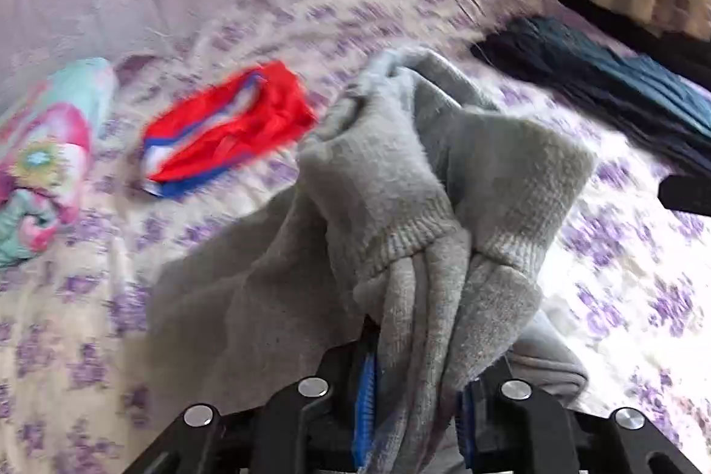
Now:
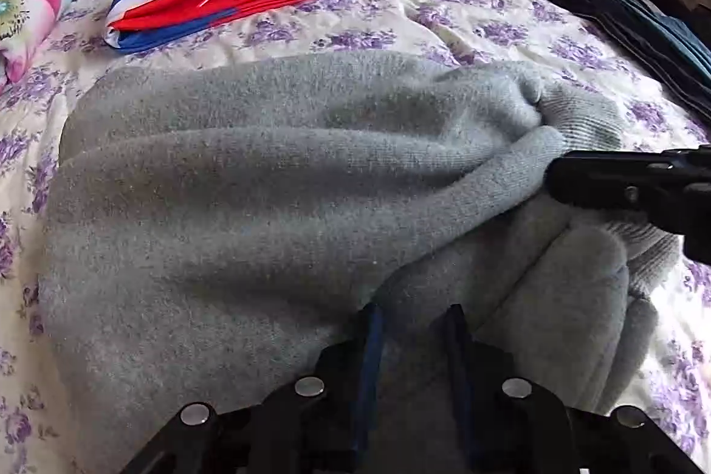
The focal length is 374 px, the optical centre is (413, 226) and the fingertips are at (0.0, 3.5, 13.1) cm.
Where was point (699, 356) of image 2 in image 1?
[668, 381]
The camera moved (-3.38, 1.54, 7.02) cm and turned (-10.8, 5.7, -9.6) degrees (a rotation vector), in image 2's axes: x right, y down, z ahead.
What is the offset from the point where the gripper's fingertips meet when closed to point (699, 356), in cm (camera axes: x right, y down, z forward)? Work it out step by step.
Match in image 1: (668, 381)
Lens distortion: too large to triangulate
Depth ≈ 16.8 cm
Right of the camera ≈ 17.5 cm
Down from the camera ≈ 7.9 cm
Offset = (right, down, depth) - fingertips = (17.5, 7.9, 16.8) - (0.0, 3.5, 13.1) = (17.5, 4.4, 3.7) cm
Would the fingertips close on that exact spot? no
